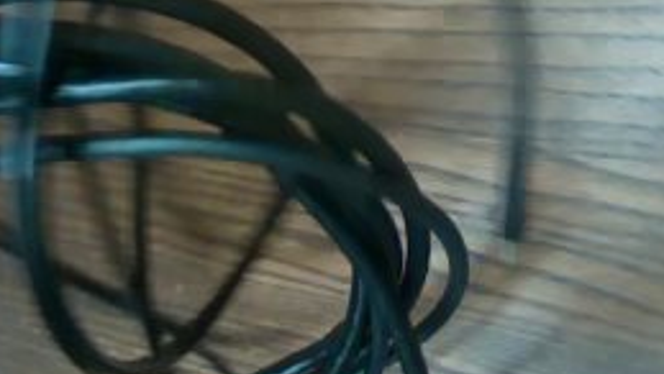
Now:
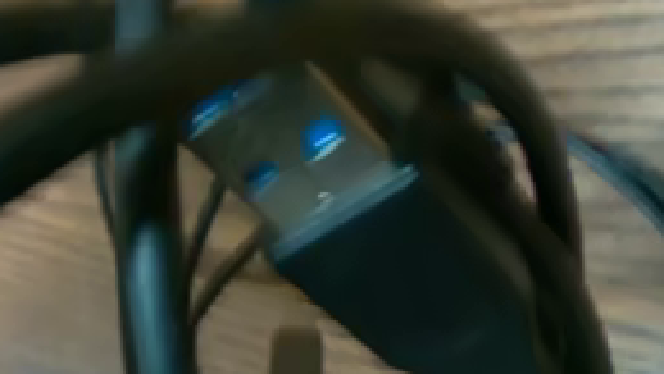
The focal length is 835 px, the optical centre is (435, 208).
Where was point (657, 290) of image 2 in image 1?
[471, 143]
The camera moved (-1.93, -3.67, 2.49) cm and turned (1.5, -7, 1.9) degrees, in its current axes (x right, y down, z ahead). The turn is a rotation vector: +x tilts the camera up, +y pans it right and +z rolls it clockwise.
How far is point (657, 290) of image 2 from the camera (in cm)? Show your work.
Match in image 1: (471, 143)
Lens distortion: small
With the camera's turn undone = (471, 143) rotated by (-1.5, 7, -1.9) degrees = (572, 161)
Parallax in y = 161 − 290 = -129 px
Pixels from centre = 161 − 208 = -47 px
Depth = (focal length × move down − pixels from centre × move ahead) / parallax = (835 × (-3.67) − (-47) × 2.49) / (-129) = (-3064.45 − (-117.03)) / (-129) = -2947.42 / (-129) = 22.8 cm
